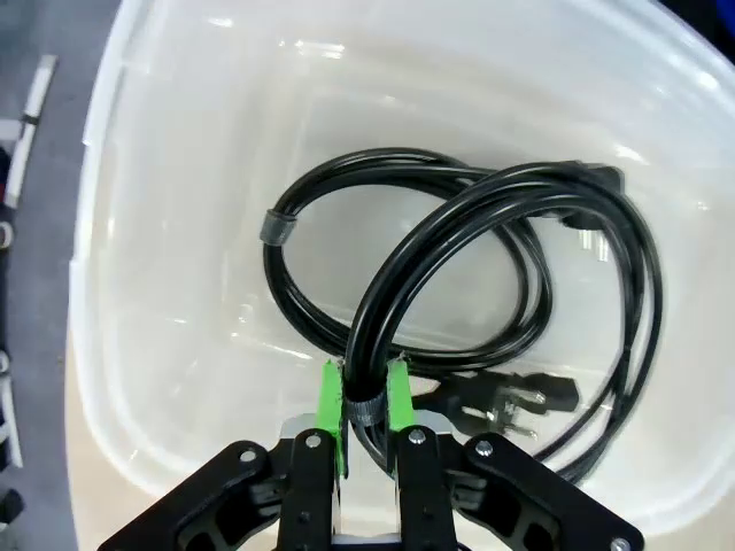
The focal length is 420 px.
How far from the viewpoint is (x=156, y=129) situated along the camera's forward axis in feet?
0.664

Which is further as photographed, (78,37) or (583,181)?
(78,37)

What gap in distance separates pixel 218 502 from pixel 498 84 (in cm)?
21.3

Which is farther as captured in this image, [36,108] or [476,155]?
[36,108]

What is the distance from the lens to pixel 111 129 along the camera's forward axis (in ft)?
0.656

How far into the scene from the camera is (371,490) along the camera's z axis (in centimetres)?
25.9

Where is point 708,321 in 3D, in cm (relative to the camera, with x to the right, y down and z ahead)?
(23.2, 2.7, 21.5)

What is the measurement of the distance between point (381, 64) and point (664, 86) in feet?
0.570

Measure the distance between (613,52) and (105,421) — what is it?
0.406 meters

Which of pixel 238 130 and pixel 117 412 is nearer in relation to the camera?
pixel 238 130

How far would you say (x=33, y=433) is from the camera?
3.891 ft

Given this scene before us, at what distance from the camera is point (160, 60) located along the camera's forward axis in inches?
7.59

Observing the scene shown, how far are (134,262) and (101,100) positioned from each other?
0.100 meters

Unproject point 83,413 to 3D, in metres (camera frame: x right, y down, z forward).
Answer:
(-0.204, 0.095, 0.241)

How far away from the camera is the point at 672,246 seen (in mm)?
226

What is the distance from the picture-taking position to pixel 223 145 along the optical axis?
0.203 m

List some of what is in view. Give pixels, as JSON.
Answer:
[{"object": "thick black coiled cable", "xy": [505, 274]}, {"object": "clear plastic bin", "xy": [151, 229]}]

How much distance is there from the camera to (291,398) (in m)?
0.244
